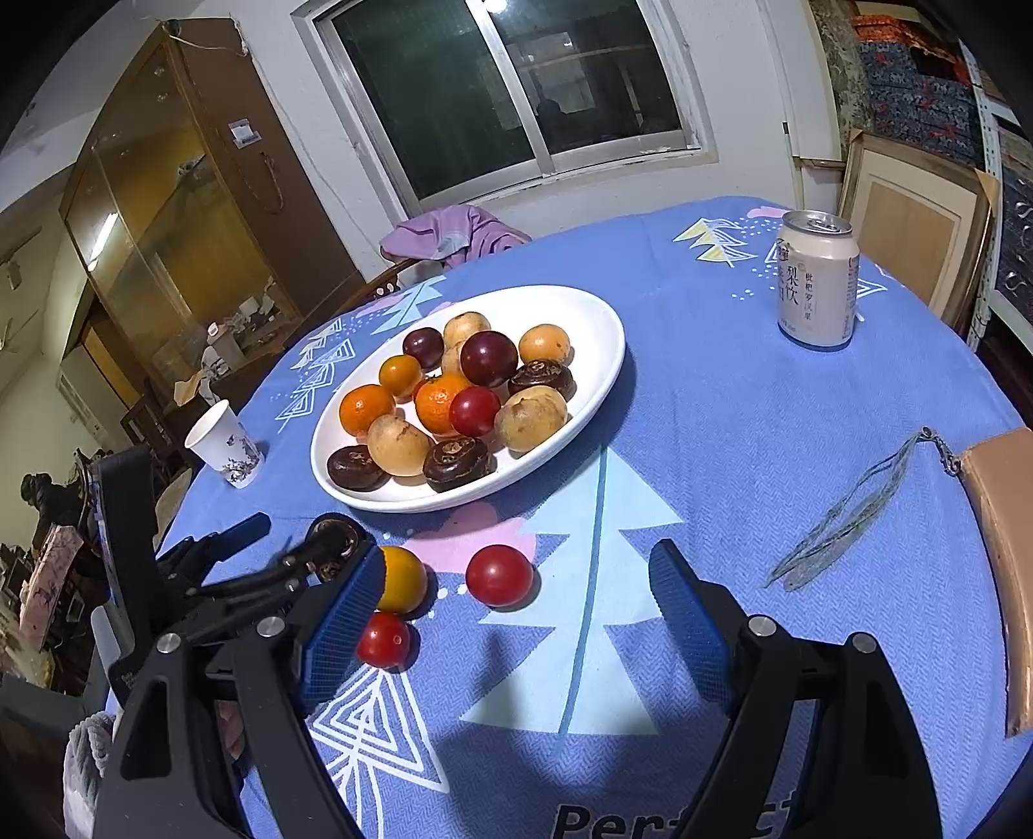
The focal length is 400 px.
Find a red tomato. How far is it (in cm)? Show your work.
Location: (501, 575)
Opposite edges: (470, 561), (529, 591)
Span in the image = √((529 - 470)² + (591 - 561)²) = 66 px
Real span ≈ 3.1 cm
Distance = focal length · real span / span in the image = 400 · 3.1 / 66 = 18.8 cm
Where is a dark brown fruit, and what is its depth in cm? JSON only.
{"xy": [350, 534], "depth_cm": 22.5}
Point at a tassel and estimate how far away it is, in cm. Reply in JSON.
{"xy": [846, 517], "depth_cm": 14.4}
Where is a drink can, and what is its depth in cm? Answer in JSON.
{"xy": [817, 281], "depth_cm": 19.1}
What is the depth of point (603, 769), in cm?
11.5
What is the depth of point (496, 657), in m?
0.169
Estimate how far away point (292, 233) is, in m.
1.048
